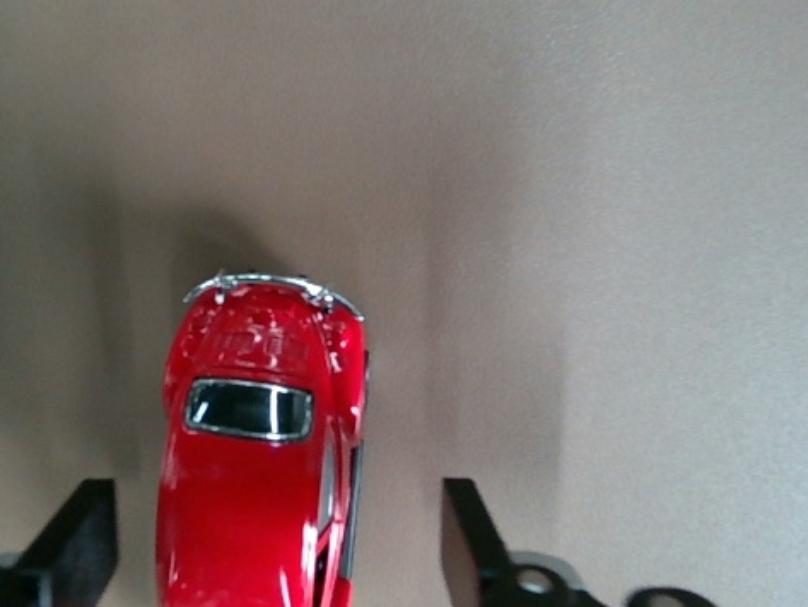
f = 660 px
### From the gripper's perspective, how far above or below its aim is the toy at (267, 366)? I need it in mm. Leave out the unit. Count up as positive.
+42

